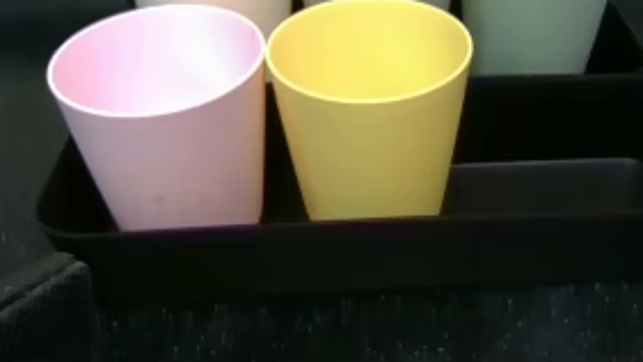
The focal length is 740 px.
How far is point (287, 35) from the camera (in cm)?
28.2
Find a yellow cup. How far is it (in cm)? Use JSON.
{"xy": [369, 53], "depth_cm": 30.5}
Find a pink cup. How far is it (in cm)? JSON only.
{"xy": [156, 85], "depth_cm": 29.7}
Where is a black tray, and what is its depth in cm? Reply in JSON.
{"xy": [593, 179], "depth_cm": 34.2}
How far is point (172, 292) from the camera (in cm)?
28.1
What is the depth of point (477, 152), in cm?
34.7
